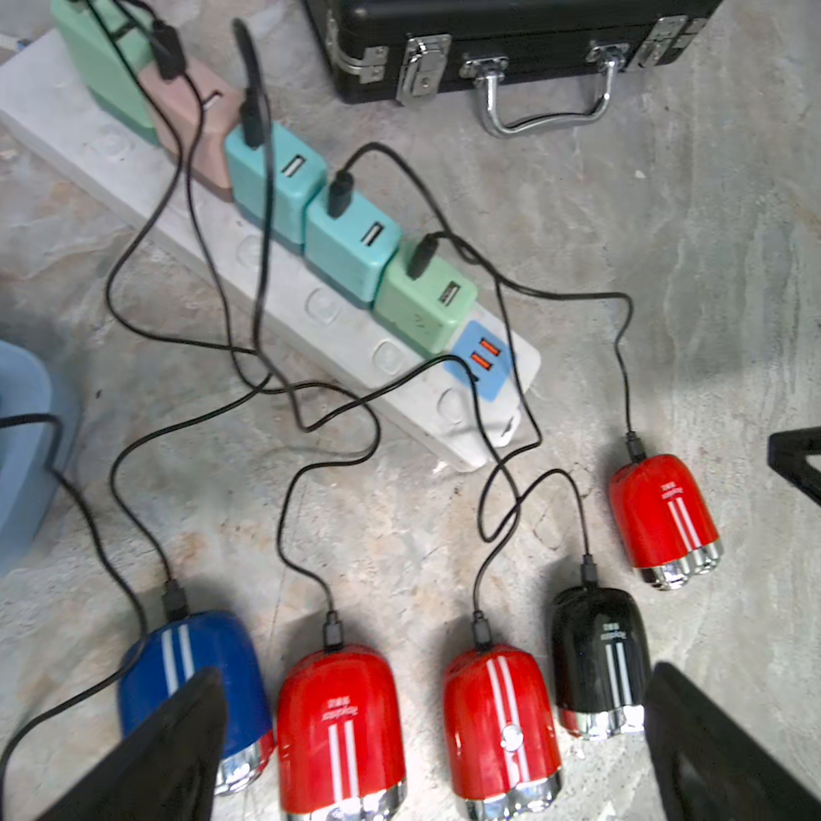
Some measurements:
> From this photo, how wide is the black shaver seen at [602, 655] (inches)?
About 2.0 in
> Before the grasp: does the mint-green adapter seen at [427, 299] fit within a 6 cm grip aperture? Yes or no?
Yes
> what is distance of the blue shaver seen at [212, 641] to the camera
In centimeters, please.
About 20.1 cm
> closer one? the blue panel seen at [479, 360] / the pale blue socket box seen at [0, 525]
The pale blue socket box
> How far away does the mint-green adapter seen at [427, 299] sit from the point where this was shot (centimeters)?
About 20.8 cm
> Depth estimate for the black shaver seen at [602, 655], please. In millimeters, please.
About 239 mm
